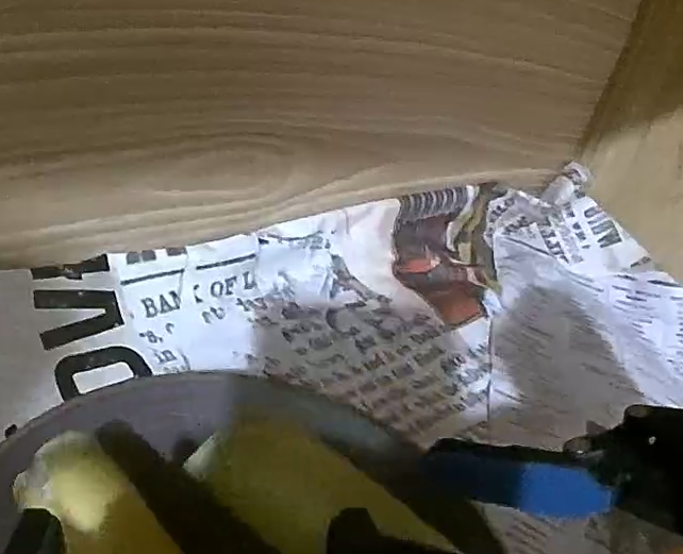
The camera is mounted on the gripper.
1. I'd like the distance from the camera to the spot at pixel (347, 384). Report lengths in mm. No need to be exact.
298 millimeters
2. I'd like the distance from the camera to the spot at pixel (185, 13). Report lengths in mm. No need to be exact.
232 millimeters
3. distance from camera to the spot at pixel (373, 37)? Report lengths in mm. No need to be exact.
296 millimeters
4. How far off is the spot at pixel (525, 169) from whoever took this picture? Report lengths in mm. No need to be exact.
440 millimeters
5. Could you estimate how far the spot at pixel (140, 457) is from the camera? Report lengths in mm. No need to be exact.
199 millimeters
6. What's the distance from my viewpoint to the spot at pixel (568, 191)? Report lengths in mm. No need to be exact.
441 millimeters
